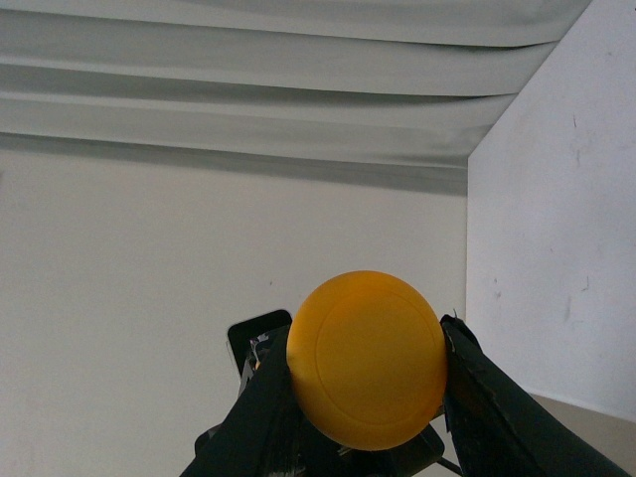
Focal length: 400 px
Question: How much distance separates the camera from the round cap? Roughly is fine. Not visible? Then just say "none".
Answer: 0.08m

